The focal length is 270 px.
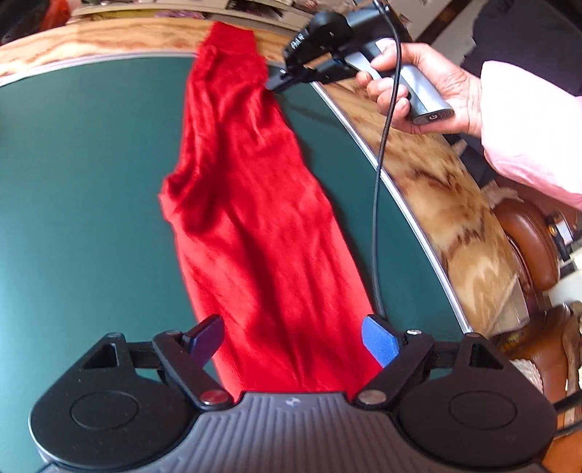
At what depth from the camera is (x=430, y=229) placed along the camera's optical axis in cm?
38.1

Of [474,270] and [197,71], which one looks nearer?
[197,71]

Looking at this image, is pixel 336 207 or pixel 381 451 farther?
pixel 336 207

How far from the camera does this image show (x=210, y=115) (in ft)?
0.823

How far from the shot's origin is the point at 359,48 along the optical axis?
22.3 cm

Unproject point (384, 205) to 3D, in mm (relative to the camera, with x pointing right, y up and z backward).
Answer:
(115, 56, -326)

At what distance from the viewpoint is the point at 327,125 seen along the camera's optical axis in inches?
13.99

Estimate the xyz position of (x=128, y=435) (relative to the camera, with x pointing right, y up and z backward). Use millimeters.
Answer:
(-34, -38, -38)

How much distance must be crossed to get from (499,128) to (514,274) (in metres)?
0.581

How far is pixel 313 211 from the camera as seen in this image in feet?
0.831

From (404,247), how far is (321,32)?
258mm

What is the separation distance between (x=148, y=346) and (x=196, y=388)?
1.37 inches

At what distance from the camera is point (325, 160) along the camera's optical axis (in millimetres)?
310

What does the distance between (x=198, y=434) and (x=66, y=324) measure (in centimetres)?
14.5

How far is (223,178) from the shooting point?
0.743 ft

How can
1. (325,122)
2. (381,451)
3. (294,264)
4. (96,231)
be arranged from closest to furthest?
(381,451) < (96,231) < (294,264) < (325,122)

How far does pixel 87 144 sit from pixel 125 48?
0.846 feet

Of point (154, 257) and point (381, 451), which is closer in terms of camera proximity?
point (381, 451)

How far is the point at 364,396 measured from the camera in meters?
0.057

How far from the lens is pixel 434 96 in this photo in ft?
0.624

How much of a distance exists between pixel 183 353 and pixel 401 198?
342mm

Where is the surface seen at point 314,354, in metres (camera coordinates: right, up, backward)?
(0.016, -0.080, -0.195)

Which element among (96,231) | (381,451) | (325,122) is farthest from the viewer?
(325,122)
